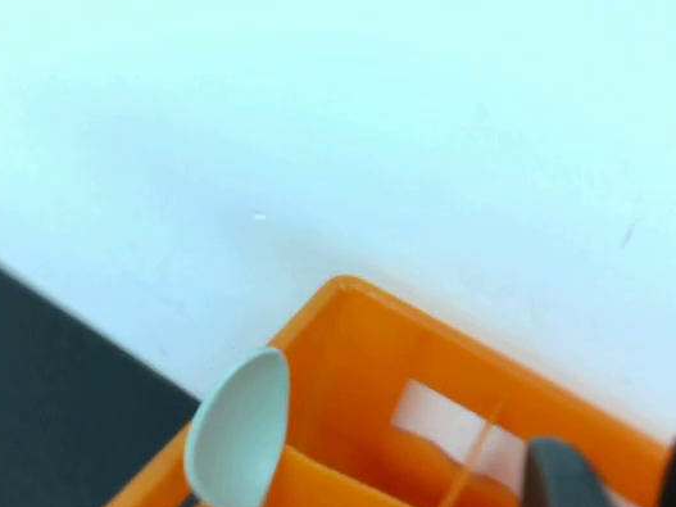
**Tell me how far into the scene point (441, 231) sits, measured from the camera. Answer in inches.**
10.3 in

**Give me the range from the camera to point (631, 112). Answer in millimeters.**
220 mm

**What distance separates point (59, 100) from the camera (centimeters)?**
34.0 cm

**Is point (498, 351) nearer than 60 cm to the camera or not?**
yes

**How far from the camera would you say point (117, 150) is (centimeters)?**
33.4 cm

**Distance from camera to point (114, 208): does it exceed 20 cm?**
yes

